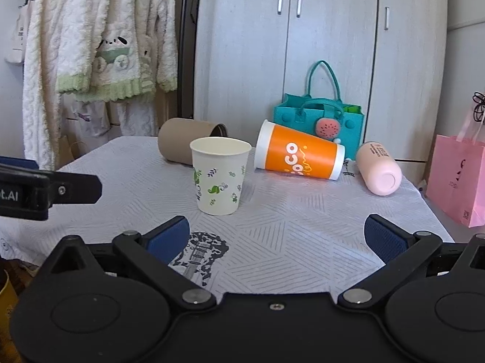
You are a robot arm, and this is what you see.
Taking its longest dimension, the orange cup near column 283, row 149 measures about 5.3 inches.
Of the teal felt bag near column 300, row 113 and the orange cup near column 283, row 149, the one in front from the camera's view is the orange cup.
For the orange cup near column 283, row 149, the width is 2.6 inches.
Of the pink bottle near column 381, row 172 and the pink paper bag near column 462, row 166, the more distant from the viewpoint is the pink paper bag.
